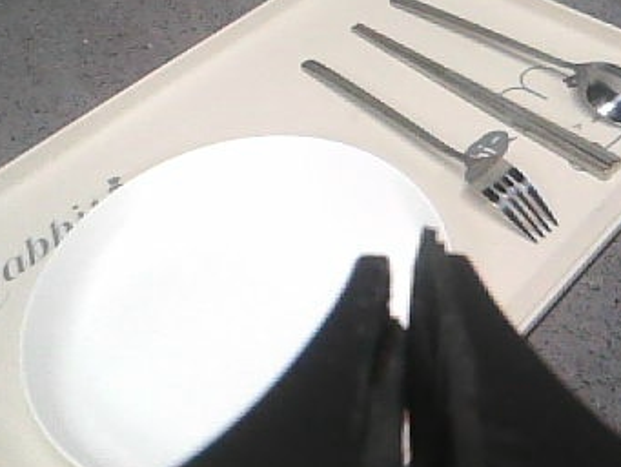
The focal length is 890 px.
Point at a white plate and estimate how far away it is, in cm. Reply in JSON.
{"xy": [193, 283], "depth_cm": 40.6}
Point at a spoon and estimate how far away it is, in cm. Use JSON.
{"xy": [616, 95], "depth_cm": 47.9}
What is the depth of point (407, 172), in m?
0.452
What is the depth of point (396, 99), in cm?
49.5
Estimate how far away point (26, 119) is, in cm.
50.6
